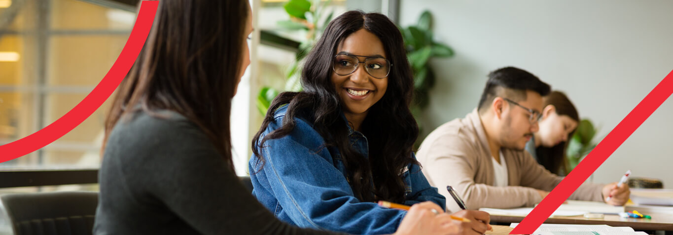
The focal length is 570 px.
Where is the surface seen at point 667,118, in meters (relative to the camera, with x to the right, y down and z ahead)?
(2.94, 0.01, 5.04)

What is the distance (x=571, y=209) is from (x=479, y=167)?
539mm

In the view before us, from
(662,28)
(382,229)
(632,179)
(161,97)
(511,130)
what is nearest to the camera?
(161,97)

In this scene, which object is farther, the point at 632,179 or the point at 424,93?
the point at 424,93

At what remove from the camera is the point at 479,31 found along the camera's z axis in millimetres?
5520

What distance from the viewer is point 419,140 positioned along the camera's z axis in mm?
5570

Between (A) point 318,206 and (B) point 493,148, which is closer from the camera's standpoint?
(A) point 318,206

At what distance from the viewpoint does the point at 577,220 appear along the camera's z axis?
213 centimetres

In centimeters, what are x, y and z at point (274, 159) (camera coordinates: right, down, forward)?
(-16, 11, 148)

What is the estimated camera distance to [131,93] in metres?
1.02

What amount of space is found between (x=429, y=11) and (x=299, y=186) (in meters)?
4.54

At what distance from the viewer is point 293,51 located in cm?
490

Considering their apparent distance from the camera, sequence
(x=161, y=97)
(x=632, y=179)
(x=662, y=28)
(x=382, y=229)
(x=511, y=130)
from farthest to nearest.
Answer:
1. (x=662, y=28)
2. (x=632, y=179)
3. (x=511, y=130)
4. (x=382, y=229)
5. (x=161, y=97)

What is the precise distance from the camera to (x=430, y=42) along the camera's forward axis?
5457 millimetres

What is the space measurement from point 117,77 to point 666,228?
6.28 feet

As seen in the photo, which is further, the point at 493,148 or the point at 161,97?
the point at 493,148

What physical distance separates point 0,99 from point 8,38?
1.05 ft

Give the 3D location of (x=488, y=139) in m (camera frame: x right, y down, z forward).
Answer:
(0.83, 0.12, 3.08)

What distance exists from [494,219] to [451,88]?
344 cm

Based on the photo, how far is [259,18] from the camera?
14.1ft

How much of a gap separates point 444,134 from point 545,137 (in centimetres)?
151

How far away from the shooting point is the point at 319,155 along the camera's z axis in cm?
151

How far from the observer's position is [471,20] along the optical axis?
5.54 m
